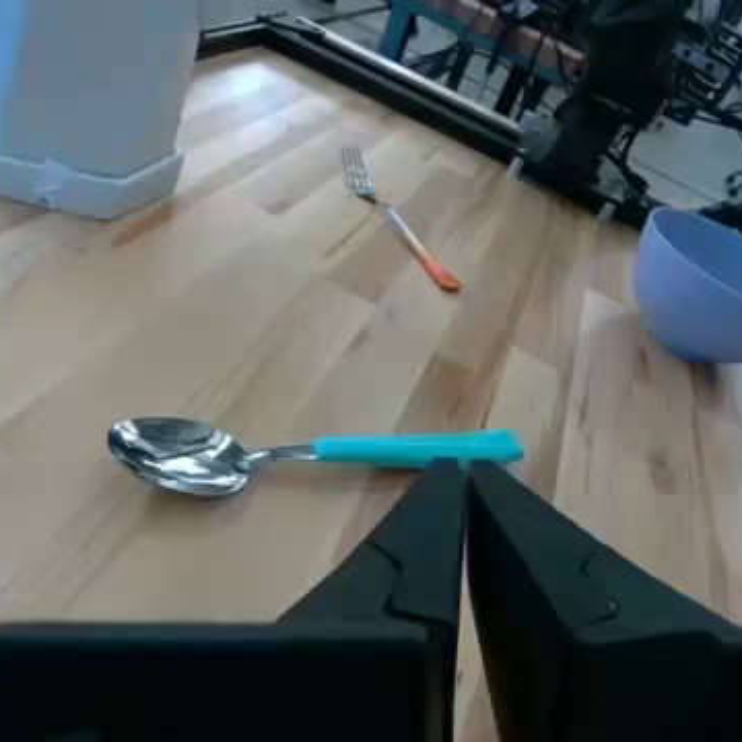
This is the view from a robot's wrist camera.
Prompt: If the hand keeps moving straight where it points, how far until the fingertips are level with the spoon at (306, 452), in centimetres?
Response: 16.3 cm

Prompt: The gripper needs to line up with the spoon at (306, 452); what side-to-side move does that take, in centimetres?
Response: left: 5.7 cm

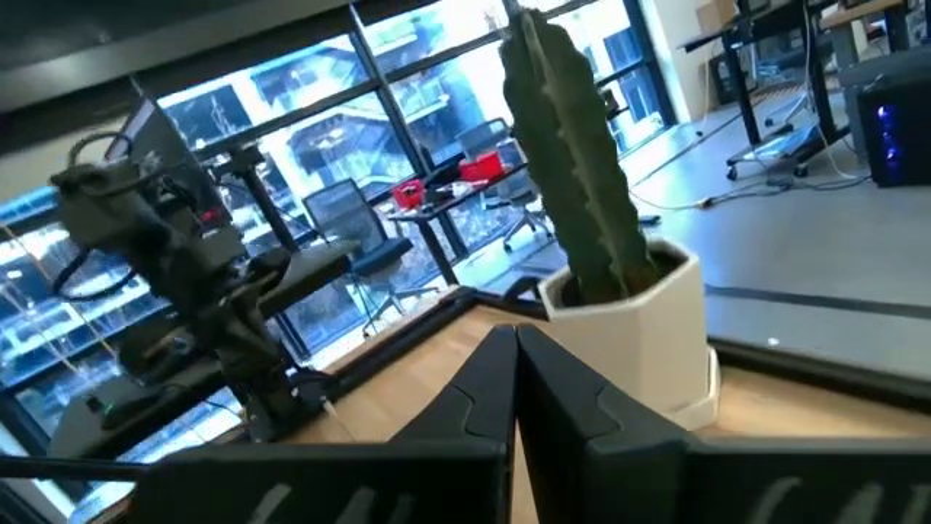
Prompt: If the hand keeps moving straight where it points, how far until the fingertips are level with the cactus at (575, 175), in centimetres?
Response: 26.5 cm

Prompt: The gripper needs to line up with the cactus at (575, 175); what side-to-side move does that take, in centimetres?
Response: right: 6.8 cm

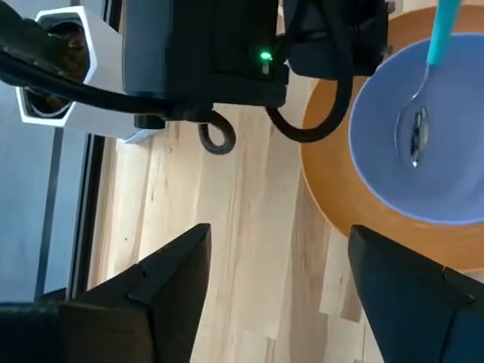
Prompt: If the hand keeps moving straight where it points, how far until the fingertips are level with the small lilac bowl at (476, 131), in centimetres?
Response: 20.4 cm

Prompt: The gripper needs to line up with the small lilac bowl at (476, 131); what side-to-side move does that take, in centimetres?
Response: right: 19.4 cm

